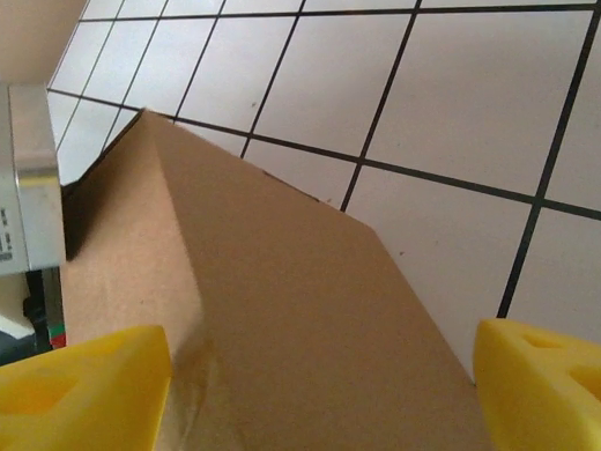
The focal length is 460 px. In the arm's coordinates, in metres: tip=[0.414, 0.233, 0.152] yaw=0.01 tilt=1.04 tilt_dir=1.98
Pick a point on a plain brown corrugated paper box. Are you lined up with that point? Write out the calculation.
Plain brown corrugated paper box: pixel (304, 341)
Going straight down, the gripper lands at: (495, 372)
Offset right in the image ≈ -0.019 m
Offset up in the image ≈ 0.004 m
Image right, in the arm's axes = (cos(yaw), sin(yaw)) = (cos(0.01), sin(0.01)) = (1.000, 0.010)
Image up, in the arm's axes = (-sin(yaw), cos(yaw)) = (-0.010, 1.000)
Move = offset right · image right + offset up · image up = -0.019 · (1.000, 0.010) + 0.004 · (-0.010, 1.000) = (-0.019, 0.004) m
Goal = tip + move = (0.414, 0.233) + (-0.019, 0.004) = (0.395, 0.237) m
Distance to move = √((-0.019)² + 0.004²) = 0.019 m
Lined up (within 0.02 m)? 0.019 < 0.02, so yes
